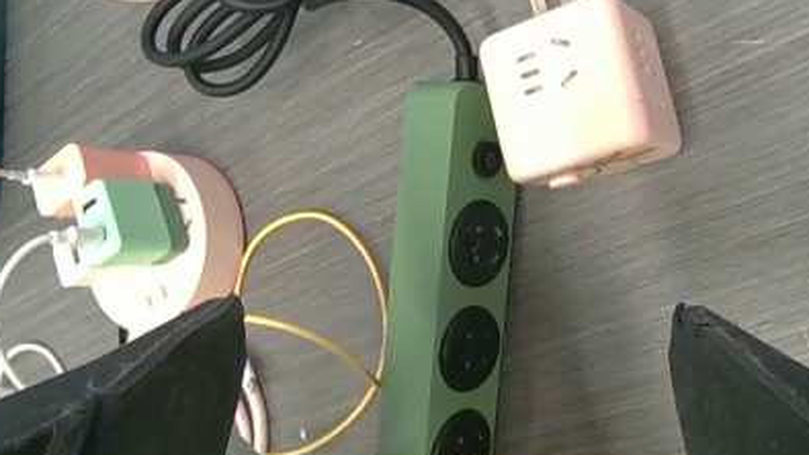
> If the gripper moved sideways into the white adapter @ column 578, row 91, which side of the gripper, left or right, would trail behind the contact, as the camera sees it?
left
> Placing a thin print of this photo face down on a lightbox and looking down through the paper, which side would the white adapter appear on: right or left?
left
